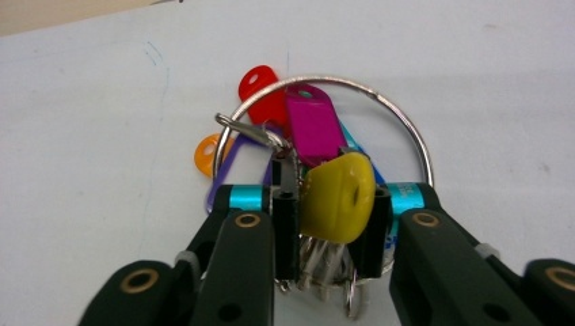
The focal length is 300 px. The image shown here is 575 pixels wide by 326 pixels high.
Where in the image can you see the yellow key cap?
(335, 197)

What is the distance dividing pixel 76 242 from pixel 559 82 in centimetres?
23.4

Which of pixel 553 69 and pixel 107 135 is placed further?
pixel 107 135

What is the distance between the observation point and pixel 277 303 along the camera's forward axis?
12.0cm

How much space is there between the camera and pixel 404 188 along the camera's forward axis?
0.09 m

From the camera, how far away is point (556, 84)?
11.9cm

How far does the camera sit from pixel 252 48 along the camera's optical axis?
16.0 centimetres

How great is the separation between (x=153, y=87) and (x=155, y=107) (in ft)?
0.04

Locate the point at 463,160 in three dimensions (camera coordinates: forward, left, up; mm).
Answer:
(119, -71, 1)

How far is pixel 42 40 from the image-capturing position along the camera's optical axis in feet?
0.68

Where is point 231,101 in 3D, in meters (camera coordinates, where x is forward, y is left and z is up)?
(0.153, 0.029, 0.032)

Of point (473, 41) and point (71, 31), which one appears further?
point (71, 31)

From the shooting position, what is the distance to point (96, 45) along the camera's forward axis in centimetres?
19.2

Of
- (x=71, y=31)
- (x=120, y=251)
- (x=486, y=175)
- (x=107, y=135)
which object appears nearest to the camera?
(x=486, y=175)

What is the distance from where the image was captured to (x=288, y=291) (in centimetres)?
12.0

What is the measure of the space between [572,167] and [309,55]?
0.12m

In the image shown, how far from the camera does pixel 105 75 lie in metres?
0.18

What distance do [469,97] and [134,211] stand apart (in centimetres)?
16.5
